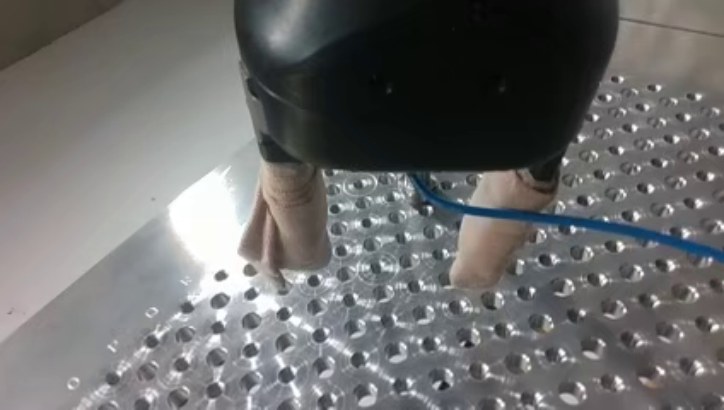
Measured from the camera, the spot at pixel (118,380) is 21 centimetres away.
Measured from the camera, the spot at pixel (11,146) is 162 centimetres away.
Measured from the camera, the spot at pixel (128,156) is 149 centimetres away.
